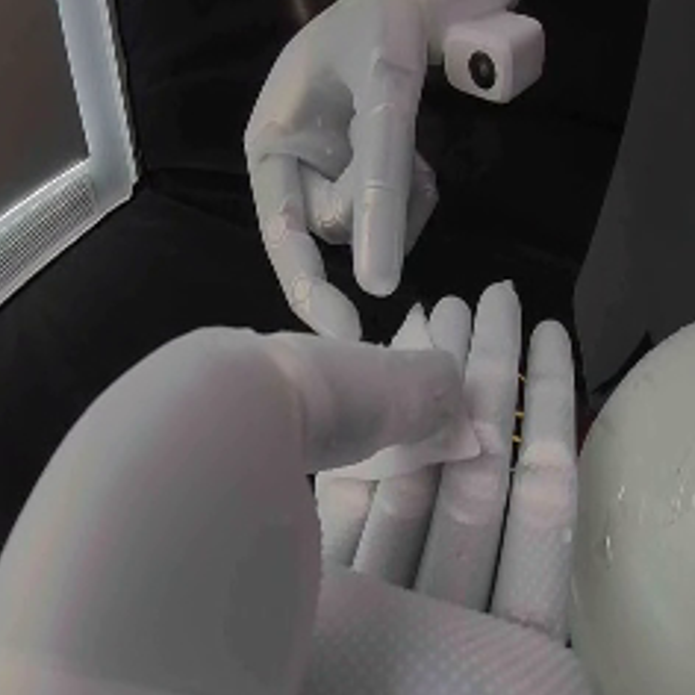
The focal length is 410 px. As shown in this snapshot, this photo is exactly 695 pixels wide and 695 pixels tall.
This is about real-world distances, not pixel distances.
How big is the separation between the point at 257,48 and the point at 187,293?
61.4cm

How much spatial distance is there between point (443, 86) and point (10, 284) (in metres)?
1.49

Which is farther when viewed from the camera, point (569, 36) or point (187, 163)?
point (187, 163)

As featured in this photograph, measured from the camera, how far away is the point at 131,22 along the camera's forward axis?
43.96 inches

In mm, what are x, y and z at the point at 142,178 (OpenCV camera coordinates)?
(-820, -578, 1437)

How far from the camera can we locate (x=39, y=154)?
1.04m

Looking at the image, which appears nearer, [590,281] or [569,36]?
[590,281]

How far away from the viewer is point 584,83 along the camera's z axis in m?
0.83

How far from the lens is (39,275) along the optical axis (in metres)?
1.14

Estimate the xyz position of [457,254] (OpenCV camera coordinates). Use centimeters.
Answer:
(31.3, -20.7, 110.7)

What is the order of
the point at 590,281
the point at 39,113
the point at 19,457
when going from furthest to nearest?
the point at 39,113 > the point at 19,457 > the point at 590,281

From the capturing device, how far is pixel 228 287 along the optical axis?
3.554 feet

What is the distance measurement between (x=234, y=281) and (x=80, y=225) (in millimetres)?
746

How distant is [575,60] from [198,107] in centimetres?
112.1

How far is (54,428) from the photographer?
79.7 cm

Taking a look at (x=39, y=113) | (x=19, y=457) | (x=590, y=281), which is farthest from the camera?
(x=39, y=113)

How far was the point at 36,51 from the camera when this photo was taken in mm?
916

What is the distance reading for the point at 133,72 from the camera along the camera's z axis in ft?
3.99

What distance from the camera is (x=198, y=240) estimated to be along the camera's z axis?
3.997ft

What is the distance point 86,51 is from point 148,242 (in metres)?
0.64

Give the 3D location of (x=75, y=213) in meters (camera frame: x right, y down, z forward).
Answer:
(-1.010, -0.430, 1.238)

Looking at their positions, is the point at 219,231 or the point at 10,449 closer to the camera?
the point at 10,449

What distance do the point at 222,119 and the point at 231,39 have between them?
21.8 cm
